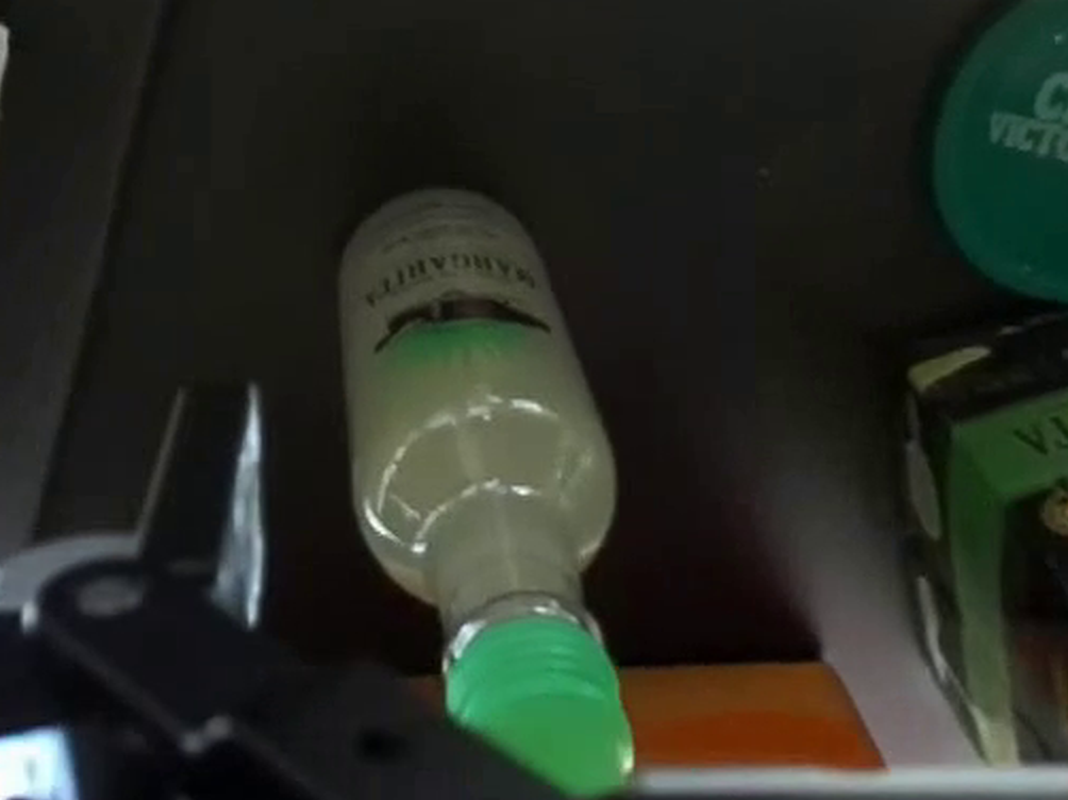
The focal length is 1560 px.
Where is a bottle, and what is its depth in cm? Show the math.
Location: (475, 388)
Edge pixels: (354, 505), (615, 484)
Apparent size = sqrt((615 - 354)^2 + (505 - 484)^2) = 262 px
True size: about 4.6 cm
Depth = focal length * true size / apparent size = 1560 * 4.6 / 262 = 27.4 cm
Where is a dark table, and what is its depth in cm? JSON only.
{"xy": [724, 111], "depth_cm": 35.8}
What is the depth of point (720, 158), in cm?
36.3
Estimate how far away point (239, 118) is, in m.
0.351
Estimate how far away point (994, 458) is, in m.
0.339
